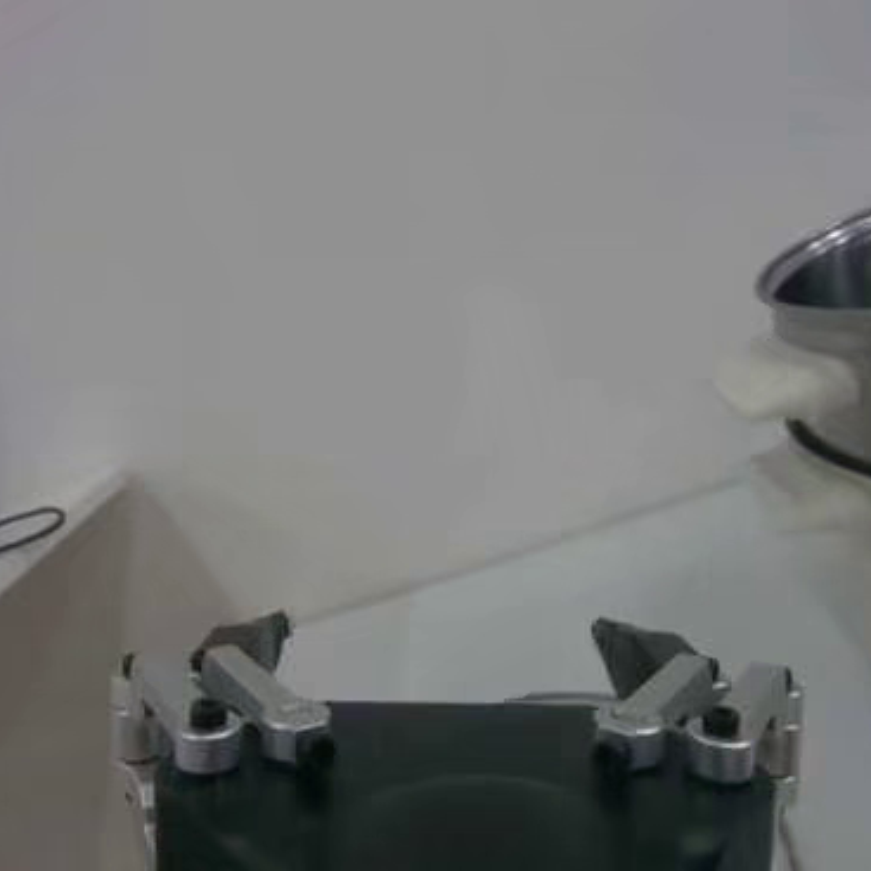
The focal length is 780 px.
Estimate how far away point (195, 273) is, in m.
0.663
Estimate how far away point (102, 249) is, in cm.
66.3
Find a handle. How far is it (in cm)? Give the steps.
Location: (779, 379)
Edges: (715, 380), (852, 374)
Span in the image = √((852 − 715)² + (380 − 374)²) = 137 px
Actual span ≈ 6.1 cm
Distance from the camera = focal length × actual span ÷ span in the image = 780 × 6.1 ÷ 137 = 34.7 cm
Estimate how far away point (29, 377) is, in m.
0.699
